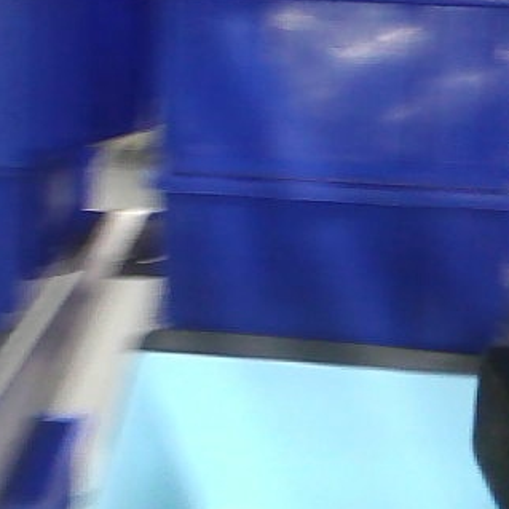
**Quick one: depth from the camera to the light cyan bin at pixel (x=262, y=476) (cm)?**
Depth: 47.2 centimetres.

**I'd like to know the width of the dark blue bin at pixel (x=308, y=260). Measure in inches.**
Looks like 5.7 inches.

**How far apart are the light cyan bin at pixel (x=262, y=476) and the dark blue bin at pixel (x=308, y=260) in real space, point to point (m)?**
About 0.271 metres.

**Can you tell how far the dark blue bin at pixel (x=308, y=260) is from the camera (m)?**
Around 0.715 metres.

